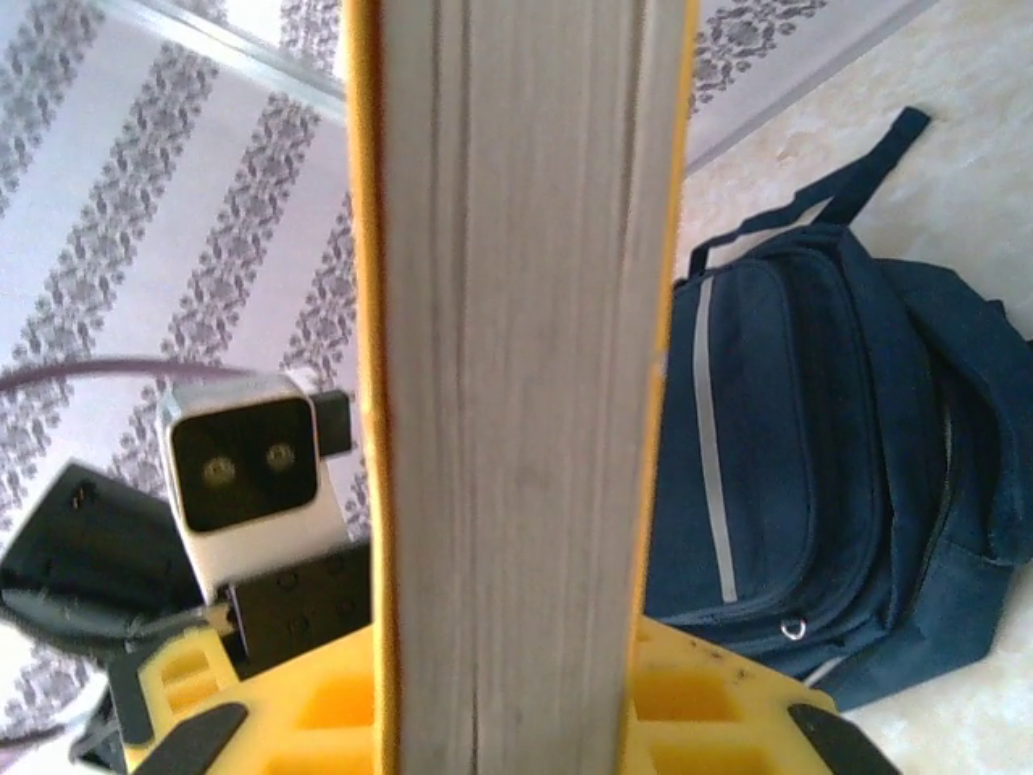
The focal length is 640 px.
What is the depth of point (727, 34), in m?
0.613
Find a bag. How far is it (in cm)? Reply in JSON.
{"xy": [844, 512], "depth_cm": 33.6}
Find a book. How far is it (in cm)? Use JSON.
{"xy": [518, 128], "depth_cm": 4.2}
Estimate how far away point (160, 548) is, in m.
0.249
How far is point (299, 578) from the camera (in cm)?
20.3
